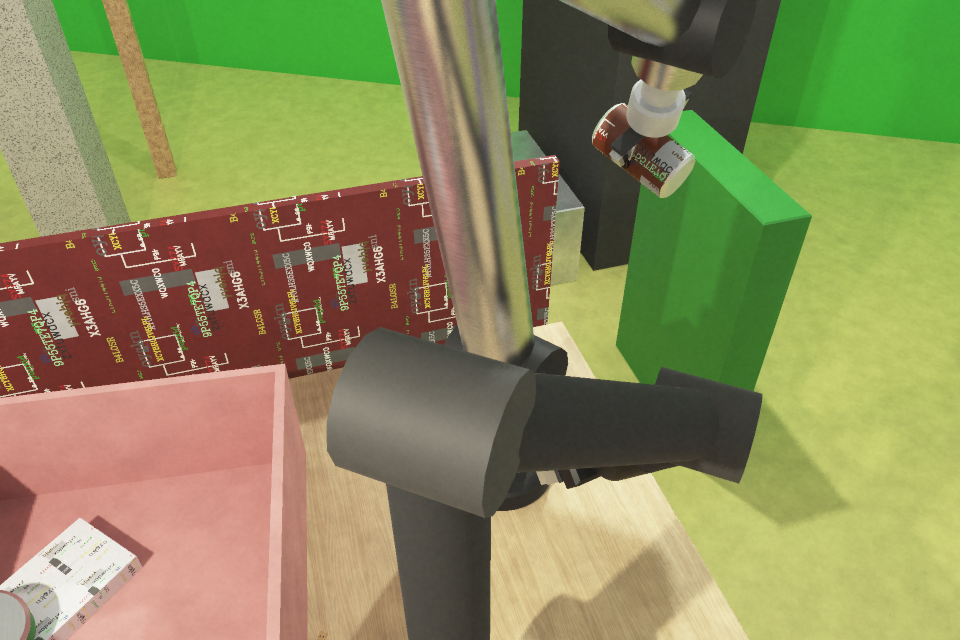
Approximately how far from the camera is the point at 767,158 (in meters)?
3.51

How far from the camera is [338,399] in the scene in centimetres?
38.5

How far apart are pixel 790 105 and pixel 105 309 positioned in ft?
11.27

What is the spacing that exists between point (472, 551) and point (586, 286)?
94.81 inches

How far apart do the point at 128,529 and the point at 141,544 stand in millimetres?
31

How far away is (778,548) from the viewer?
2001 millimetres

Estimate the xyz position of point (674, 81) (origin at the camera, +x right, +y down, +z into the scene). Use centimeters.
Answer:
(20.6, -25.3, 82.0)

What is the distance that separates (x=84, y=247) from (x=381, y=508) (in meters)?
0.52

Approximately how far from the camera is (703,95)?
2.52m

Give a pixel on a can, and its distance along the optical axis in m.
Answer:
(650, 154), 0.955 m

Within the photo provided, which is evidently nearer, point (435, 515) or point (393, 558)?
point (435, 515)

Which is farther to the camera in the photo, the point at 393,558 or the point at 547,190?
the point at 547,190

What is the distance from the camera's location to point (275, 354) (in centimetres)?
122.4

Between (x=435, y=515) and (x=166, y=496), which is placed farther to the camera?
(x=166, y=496)

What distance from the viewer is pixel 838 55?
11.438 ft

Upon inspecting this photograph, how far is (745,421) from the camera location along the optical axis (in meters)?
0.62

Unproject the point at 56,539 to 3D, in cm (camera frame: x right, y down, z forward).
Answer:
(-50.1, 26.0, 91.4)

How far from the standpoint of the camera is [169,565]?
3.007 ft
